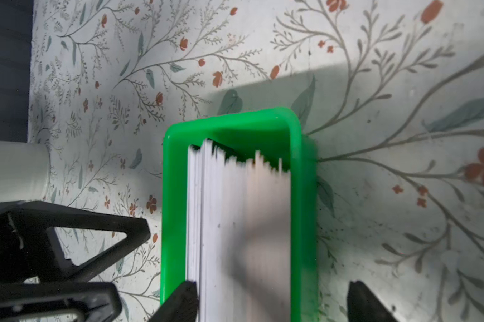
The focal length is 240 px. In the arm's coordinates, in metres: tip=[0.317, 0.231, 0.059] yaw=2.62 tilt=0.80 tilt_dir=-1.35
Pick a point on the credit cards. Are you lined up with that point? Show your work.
Credit cards: pixel (238, 226)
Going straight down, the gripper lands at: (270, 294)
Error right in the image ~ -0.016 m
Error up in the image ~ 0.023 m
Image right, in the arm's axes = (cos(yaw), sin(yaw)) = (cos(2.62), sin(2.62)) = (-0.867, 0.498)
Image up, in the arm's axes = (-sin(yaw), cos(yaw)) = (-0.498, -0.867)
Move = error right * image right + error up * image up = -0.016 * (-0.867, 0.498) + 0.023 * (-0.498, -0.867) = (0.002, -0.028) m
New position = tip + move = (0.317, 0.231) + (0.002, -0.028) = (0.319, 0.203) m
Length of the move = sqrt(0.002**2 + (-0.028)**2) = 0.028 m
Lined up (within 0.02 m)? 0.028 >= 0.02, so no
